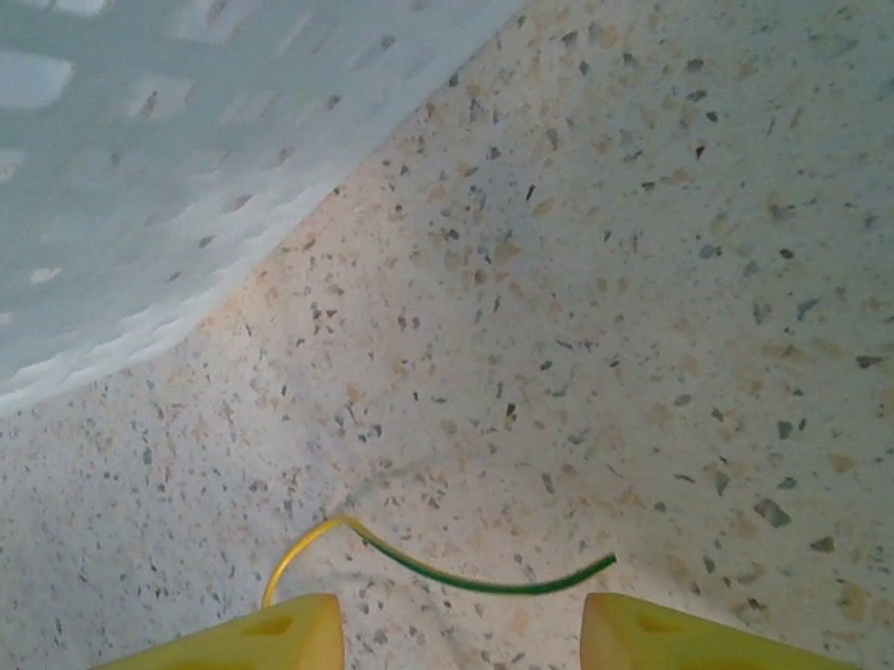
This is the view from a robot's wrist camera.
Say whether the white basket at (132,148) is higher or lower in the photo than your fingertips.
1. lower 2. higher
2
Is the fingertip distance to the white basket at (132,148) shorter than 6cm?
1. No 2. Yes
1
